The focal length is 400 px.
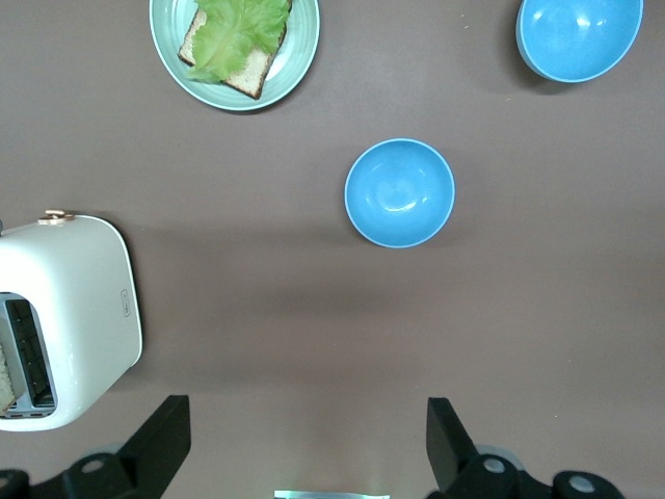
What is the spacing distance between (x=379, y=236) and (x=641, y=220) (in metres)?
0.368

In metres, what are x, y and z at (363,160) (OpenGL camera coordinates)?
(0.033, 0.114, -0.492)

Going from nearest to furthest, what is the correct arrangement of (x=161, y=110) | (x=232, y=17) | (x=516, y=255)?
(x=232, y=17)
(x=161, y=110)
(x=516, y=255)

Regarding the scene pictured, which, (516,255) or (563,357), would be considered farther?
(563,357)

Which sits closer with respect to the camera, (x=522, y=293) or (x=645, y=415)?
(x=522, y=293)

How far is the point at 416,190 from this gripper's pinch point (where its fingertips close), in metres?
0.406

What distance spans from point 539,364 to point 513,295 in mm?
123

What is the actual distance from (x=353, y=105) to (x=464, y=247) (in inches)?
9.63

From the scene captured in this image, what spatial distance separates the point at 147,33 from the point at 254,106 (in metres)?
0.160

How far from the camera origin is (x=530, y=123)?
1.701 ft

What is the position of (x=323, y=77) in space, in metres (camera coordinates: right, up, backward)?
(-0.015, 0.222, -0.506)

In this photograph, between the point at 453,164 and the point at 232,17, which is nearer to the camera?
the point at 232,17

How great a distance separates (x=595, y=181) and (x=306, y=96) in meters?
0.402

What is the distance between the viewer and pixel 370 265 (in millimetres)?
569

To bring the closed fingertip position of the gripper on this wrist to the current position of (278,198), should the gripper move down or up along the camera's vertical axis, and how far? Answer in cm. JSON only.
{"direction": "up", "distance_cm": 13.8}

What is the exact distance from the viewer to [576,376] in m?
0.613

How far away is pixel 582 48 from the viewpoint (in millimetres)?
482

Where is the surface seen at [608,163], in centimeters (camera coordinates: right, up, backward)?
(36.3, 12.0, -53.1)

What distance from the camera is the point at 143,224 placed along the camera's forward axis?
0.554 meters

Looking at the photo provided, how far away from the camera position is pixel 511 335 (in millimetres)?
595

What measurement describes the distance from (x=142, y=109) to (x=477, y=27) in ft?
1.421

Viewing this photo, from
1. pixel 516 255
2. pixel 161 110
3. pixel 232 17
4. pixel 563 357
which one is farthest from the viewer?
pixel 563 357

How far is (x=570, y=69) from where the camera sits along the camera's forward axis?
479mm

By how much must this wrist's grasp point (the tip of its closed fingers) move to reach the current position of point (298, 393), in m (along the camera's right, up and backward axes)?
(-0.047, -0.153, -0.458)

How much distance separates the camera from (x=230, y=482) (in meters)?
0.668

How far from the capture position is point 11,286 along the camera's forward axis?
397 mm

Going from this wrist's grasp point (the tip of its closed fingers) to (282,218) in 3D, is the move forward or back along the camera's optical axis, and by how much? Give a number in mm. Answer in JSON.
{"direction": "forward", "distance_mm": 388}
